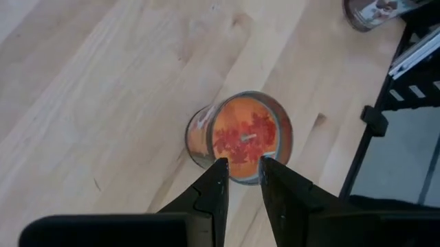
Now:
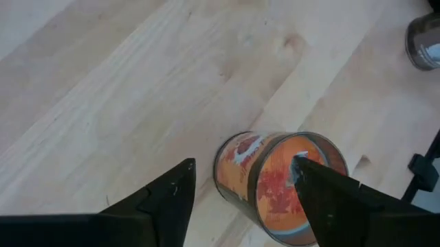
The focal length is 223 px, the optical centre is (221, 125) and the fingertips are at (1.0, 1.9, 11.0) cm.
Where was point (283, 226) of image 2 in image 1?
[244, 174]
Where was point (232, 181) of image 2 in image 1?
[197, 145]
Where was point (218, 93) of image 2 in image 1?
[180, 76]
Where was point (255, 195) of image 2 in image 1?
[212, 148]
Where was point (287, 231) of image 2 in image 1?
[249, 177]
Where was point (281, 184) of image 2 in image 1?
[237, 139]
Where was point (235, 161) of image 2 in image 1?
[197, 128]
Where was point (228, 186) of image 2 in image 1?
[196, 151]
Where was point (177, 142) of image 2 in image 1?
[149, 123]
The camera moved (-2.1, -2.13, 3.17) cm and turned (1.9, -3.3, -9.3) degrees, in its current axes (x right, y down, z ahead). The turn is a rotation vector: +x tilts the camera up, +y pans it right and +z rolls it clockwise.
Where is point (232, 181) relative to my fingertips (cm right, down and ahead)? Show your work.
Match in image 1: (197, 145)
Lens distortion: small
Without the rotation = (197, 145) rotated by (-1.9, 3.3, 9.3) degrees = (206, 149)
Parallax in y = 149 - 181 = -32 px
Pixels from centre = 149 - 125 = 24 px
Depth = (focal length * move down - pixels from centre * move ahead) / parallax = (223 * (-2.13) - 24 * 3.17) / (-32) = (-474.99 - 76.08) / (-32) = -551.07 / (-32) = 17.2 cm
Right of the camera = (x - centre x) * depth / focal length = (232 - 221) * 17.2 / 223 = 0.8 cm
Down from the camera = (y - centre y) * depth / focal length = (181 - 125) * 17.2 / 223 = 4.3 cm
Offset = (right, down, depth) - fingertips = (0.8, 4.3, 17.2) - (1.0, 1.9, 11.0) = (-0.2, 2.4, 6.2) cm
Between the fingers? no
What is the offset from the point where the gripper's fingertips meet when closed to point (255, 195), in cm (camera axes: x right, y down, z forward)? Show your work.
Match in image 1: (212, 148)
Lens distortion: small
Without the rotation = (212, 148) rotated by (-1.9, 3.3, 9.3) degrees = (221, 155)
Parallax in y = 155 - 195 = -40 px
Pixels from centre = 155 - 125 = 30 px
Depth = (focal length * move down - pixels from centre * move ahead) / parallax = (223 * (-2.13) - 30 * 3.17) / (-40) = (-474.99 - 95.1) / (-40) = -570.09 / (-40) = 14.3 cm
Right of the camera = (x - centre x) * depth / focal length = (255 - 221) * 14.3 / 223 = 2.2 cm
Down from the camera = (y - centre y) * depth / focal length = (195 - 125) * 14.3 / 223 = 4.5 cm
Offset = (right, down, depth) - fingertips = (2.2, 4.5, 14.3) - (1.0, 1.9, 11.0) = (1.2, 2.6, 3.3) cm
Between the fingers? no
